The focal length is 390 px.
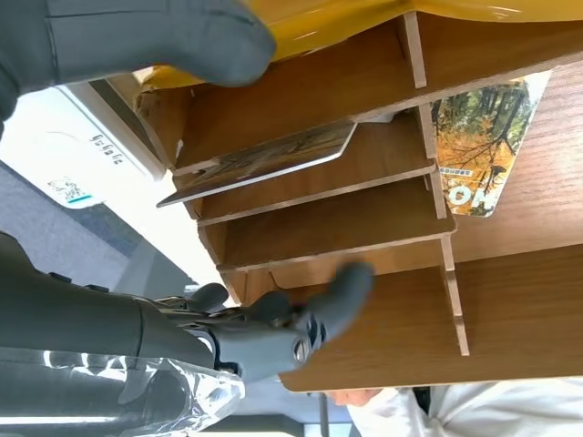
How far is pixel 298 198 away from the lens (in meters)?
0.157

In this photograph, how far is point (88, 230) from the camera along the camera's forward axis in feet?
5.538

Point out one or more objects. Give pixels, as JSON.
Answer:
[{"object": "slanted key card", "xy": [261, 163]}]

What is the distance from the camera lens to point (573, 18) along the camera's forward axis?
0.123 meters

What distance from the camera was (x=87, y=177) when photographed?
0.232 m

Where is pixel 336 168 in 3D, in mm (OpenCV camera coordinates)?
(18, -20, 159)

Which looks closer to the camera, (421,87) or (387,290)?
(421,87)

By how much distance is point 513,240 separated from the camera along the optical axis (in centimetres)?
21.1

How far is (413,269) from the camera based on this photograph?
0.227 meters

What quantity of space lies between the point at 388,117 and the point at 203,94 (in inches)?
3.31

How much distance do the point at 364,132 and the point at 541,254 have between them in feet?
0.393

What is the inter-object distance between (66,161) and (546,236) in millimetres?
265

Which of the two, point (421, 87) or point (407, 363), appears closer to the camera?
point (421, 87)

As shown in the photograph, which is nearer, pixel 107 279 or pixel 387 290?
pixel 387 290

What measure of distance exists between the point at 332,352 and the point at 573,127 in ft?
0.502

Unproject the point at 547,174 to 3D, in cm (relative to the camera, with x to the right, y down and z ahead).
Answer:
(11.7, -2.0, 19.1)

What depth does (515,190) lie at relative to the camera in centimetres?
19.6

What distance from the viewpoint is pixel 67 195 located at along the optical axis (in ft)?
0.804
